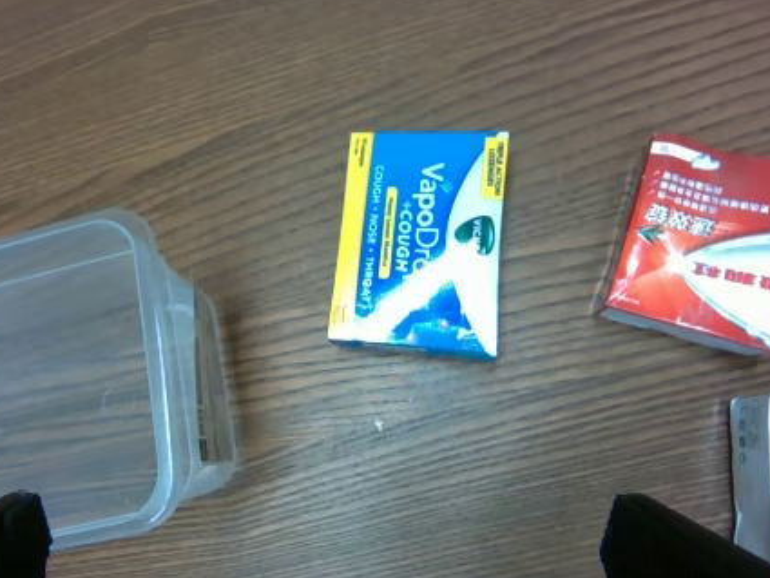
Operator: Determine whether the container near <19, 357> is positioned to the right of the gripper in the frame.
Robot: no
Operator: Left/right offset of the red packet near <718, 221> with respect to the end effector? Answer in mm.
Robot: right 177 mm
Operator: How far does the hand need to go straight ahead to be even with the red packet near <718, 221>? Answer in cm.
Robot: around 18 cm
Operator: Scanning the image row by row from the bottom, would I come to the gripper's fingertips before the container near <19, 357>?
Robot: yes
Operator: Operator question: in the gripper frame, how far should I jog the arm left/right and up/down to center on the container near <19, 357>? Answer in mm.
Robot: left 185 mm / down 103 mm
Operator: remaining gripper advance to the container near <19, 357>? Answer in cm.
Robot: around 24 cm
